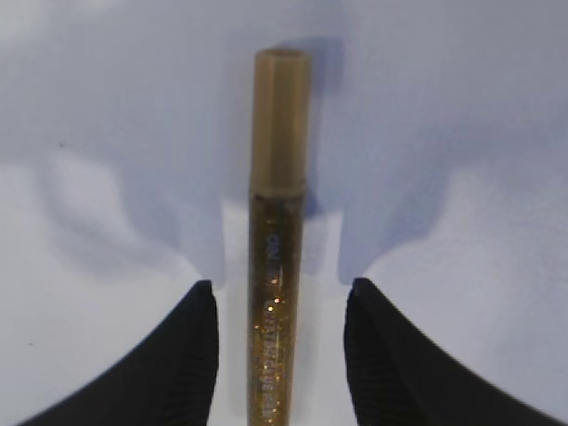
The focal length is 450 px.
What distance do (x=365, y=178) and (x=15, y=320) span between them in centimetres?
12.1

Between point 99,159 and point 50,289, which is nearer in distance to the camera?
point 99,159

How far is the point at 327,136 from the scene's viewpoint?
116 millimetres

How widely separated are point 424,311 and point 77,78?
0.386ft

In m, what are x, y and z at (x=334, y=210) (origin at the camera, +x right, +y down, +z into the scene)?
(0.014, -0.001, 0.126)

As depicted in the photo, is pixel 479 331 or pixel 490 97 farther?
pixel 479 331

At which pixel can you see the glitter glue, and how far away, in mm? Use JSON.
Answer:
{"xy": [275, 271], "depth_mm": 122}

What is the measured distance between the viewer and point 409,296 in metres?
0.140

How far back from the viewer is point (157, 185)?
124mm

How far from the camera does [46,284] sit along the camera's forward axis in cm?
14.2

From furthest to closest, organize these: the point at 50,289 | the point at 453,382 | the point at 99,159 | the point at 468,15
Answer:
the point at 50,289
the point at 99,159
the point at 468,15
the point at 453,382

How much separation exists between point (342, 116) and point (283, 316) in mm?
58

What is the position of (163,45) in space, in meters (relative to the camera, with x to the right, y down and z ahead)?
(-0.028, -0.039, 0.107)

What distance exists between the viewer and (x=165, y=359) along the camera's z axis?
0.081 metres

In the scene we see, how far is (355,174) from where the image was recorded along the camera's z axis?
12.1 centimetres

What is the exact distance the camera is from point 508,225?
0.127m

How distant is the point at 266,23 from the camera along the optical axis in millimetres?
103

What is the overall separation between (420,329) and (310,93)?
84 mm
